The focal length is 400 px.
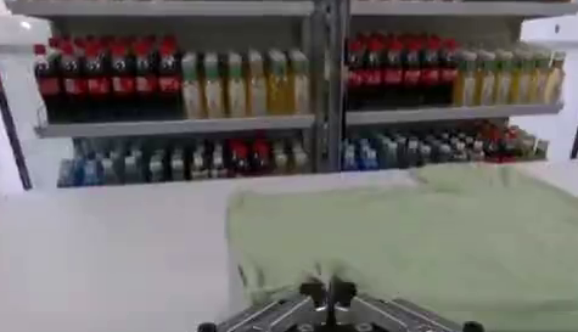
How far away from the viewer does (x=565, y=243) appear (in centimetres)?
48.6

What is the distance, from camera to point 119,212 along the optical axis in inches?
23.00

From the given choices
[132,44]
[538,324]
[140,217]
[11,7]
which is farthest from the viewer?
[132,44]

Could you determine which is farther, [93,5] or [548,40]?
[548,40]

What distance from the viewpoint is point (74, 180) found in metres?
1.347

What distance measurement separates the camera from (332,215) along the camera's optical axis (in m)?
0.557

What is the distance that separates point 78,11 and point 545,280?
4.378ft

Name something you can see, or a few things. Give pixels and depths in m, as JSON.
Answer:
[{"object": "shirt", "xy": [460, 247], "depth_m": 0.484}]

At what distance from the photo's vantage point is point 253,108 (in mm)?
1383

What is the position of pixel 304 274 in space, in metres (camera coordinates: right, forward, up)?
(0.017, 0.429, -0.118)

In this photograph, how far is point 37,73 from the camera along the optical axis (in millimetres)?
1252

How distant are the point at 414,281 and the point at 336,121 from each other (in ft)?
3.069

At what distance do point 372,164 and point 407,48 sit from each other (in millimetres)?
428

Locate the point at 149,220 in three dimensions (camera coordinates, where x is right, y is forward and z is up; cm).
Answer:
(-19.4, 56.0, -7.7)

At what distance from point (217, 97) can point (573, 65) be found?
2.011 metres

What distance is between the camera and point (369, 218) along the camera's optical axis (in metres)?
0.553

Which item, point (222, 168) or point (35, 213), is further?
point (222, 168)

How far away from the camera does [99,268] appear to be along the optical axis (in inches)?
17.86
